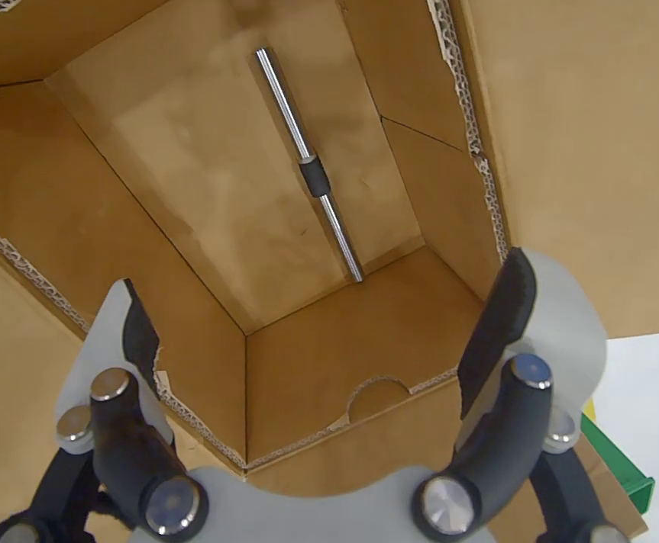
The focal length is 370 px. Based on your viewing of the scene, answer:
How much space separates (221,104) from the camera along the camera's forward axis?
284 mm

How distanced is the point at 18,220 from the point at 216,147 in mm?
157

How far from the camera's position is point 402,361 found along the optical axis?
0.998 ft

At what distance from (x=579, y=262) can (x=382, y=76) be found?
0.590ft

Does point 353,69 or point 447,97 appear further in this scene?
point 353,69

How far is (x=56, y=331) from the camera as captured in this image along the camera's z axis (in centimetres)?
18.6

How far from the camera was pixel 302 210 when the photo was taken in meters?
0.35

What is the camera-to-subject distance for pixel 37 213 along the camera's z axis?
0.634ft

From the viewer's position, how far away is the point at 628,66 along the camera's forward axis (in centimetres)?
14.2

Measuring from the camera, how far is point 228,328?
373mm

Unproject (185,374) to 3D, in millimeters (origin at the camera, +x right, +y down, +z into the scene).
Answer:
(-102, 73, 266)

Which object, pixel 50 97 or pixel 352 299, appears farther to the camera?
pixel 352 299

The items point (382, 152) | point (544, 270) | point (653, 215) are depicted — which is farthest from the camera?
point (382, 152)

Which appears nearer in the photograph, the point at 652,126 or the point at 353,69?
the point at 652,126

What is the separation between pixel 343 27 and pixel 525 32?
0.17 meters

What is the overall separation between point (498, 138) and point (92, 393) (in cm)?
18.6

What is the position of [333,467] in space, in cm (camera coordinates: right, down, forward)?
(0.2, 14.1, 27.6)

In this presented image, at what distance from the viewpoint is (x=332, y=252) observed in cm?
37.5

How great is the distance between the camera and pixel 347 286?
0.40 metres

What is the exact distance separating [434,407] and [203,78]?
30.2cm

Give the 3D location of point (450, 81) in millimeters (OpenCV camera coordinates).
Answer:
(58, -90, 168)

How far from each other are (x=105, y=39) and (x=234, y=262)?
0.688 ft

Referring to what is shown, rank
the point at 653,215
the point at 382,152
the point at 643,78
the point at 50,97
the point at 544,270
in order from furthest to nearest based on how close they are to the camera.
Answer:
the point at 382,152 → the point at 50,97 → the point at 653,215 → the point at 643,78 → the point at 544,270
